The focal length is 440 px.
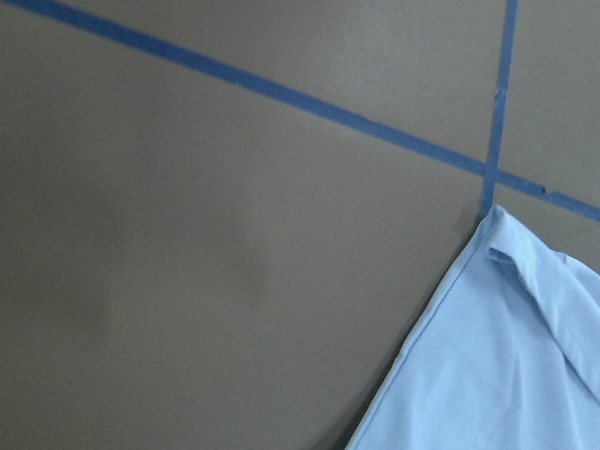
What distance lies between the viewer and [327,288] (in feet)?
0.817

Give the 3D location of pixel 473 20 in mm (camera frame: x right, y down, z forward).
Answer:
(120, -143, 300)

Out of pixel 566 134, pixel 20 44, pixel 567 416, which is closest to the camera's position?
pixel 20 44

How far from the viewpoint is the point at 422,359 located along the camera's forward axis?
26.2 centimetres

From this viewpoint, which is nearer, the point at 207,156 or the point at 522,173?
the point at 207,156

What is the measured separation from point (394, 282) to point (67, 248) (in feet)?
0.586

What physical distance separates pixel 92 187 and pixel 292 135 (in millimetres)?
108

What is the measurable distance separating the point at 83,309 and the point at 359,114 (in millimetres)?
185

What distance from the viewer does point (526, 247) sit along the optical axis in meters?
0.285

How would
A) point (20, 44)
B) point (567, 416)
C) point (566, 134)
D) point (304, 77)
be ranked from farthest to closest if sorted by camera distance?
point (566, 134) → point (567, 416) → point (304, 77) → point (20, 44)

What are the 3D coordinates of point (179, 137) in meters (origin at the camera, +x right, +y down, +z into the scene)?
(-0.063, -0.047, 0.226)

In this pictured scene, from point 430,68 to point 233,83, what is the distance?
134mm

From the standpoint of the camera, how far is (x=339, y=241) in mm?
254

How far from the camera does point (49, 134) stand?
207 mm

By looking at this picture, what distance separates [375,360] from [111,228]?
0.163 metres

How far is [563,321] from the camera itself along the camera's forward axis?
29.4cm

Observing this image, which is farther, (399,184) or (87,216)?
(399,184)

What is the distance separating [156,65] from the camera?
0.225 m

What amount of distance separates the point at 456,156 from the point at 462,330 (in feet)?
0.370

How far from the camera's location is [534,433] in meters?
0.281

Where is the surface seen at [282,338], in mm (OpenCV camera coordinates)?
(-10, 61, 237)

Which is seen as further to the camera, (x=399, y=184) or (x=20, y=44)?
(x=399, y=184)

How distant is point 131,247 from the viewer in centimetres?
21.4
